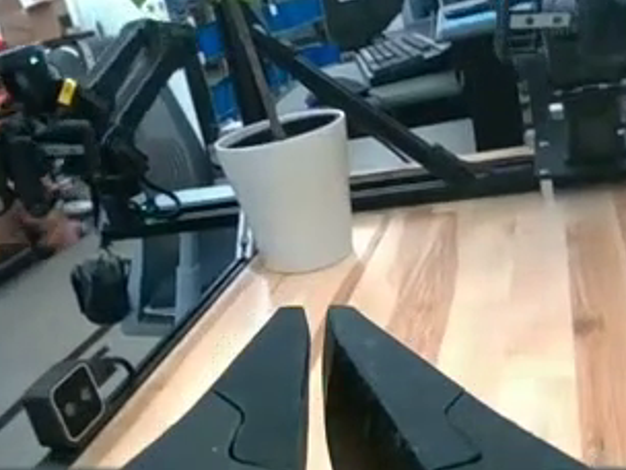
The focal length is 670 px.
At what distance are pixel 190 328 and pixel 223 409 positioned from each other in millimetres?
558

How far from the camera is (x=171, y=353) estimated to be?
1.881 ft

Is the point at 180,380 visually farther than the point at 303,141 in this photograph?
No

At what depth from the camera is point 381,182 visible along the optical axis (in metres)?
0.84

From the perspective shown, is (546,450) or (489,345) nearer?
(546,450)

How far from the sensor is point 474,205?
2.457ft

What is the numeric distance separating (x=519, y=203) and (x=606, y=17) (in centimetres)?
26.0

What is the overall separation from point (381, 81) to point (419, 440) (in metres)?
1.20

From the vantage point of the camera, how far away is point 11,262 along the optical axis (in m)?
3.59

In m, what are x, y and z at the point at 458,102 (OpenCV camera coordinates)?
(0.239, -0.222, 1.145)

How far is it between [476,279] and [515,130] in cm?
58.3

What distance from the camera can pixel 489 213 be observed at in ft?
2.36

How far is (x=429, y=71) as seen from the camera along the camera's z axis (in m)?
1.22

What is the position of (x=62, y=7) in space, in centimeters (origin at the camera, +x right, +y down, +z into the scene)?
(-153.3, -139.4, 396.2)

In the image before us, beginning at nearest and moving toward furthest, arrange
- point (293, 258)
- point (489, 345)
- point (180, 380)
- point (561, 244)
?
point (489, 345)
point (180, 380)
point (561, 244)
point (293, 258)

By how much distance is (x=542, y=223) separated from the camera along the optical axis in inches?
25.90

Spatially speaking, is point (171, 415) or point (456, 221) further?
point (456, 221)

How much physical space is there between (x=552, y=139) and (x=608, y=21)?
31.3 centimetres

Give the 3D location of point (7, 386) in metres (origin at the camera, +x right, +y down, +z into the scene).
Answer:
(-1.149, 0.568, 2.435)

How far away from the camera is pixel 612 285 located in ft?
1.71

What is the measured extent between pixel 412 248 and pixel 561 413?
0.962 ft

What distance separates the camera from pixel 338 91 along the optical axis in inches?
29.78

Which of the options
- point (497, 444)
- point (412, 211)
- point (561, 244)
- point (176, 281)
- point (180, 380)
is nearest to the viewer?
point (497, 444)
